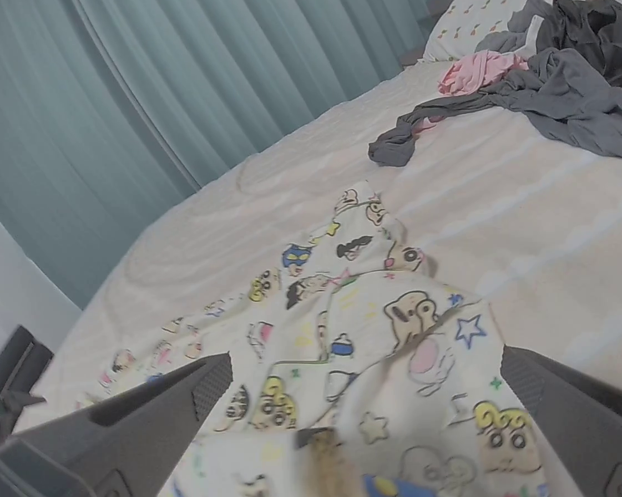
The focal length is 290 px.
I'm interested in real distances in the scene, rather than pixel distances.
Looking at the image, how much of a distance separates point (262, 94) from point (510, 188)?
1413mm

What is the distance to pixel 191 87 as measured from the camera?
1.318 metres

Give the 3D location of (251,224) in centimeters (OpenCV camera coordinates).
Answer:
(-12.1, -4.7, 58.0)

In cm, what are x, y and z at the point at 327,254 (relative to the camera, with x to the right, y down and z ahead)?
(1.8, 0.6, 31.3)

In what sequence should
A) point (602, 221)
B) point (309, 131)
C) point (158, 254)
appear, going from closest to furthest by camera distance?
1. point (602, 221)
2. point (158, 254)
3. point (309, 131)

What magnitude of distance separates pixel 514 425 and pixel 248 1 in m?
1.661

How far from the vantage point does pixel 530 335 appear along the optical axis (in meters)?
0.148

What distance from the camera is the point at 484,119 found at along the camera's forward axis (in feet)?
1.221

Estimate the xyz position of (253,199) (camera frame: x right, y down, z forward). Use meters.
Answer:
(-0.141, -0.116, 0.691)

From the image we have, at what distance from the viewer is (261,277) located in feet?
1.121

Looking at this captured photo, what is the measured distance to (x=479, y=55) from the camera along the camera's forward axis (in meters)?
0.378

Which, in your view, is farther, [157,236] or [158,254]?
[157,236]

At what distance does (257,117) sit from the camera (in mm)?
1424

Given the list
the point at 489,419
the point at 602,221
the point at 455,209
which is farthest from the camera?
the point at 455,209

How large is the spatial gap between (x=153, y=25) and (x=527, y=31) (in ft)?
5.308

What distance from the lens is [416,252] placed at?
223 mm

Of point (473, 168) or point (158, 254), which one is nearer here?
point (473, 168)

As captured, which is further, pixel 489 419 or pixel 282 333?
pixel 282 333

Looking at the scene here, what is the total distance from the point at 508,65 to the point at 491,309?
0.434 meters

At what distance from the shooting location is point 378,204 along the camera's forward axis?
35.5 cm

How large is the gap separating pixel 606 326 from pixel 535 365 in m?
0.121

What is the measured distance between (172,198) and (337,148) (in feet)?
4.471

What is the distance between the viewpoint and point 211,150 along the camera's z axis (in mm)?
1509
